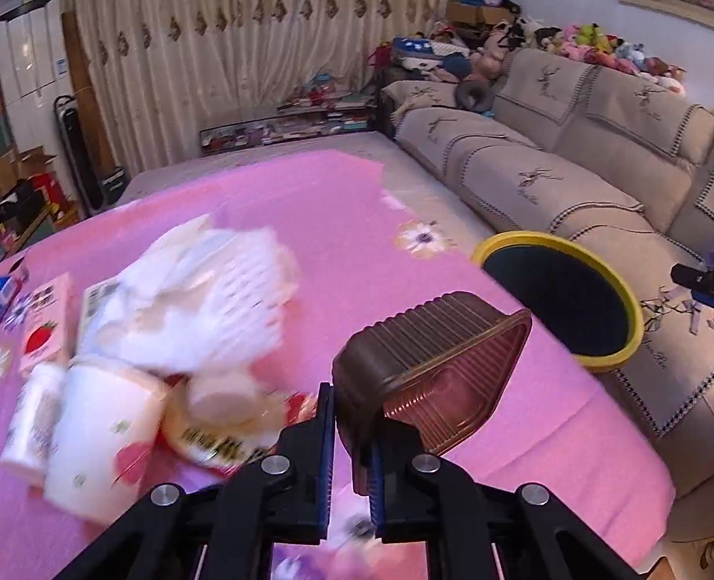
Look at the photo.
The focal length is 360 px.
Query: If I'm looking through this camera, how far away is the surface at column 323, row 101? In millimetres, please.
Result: 2344 millimetres
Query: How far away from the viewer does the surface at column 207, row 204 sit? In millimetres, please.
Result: 403 millimetres
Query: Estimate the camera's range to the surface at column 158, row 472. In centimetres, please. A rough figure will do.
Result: 17 centimetres
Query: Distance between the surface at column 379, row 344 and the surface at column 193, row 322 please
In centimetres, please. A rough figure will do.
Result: 12 centimetres
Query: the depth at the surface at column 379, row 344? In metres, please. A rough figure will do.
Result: 0.10 metres
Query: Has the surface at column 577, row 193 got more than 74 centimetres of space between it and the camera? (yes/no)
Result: yes
